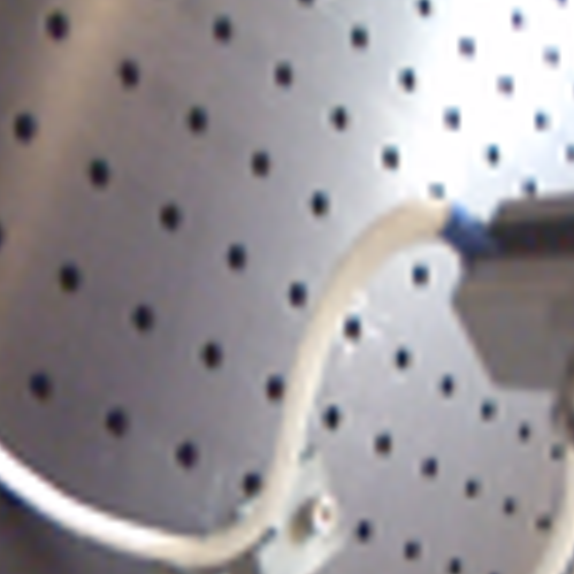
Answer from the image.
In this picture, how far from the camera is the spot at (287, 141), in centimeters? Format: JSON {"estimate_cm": 27.1}
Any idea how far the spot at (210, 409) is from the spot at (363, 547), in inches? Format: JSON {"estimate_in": 3.0}
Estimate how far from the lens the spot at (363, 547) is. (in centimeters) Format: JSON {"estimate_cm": 28.8}
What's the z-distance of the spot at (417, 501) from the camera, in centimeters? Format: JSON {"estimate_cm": 30.2}
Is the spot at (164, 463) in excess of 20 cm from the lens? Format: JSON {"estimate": true}
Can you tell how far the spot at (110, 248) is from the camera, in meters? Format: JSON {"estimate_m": 0.237}
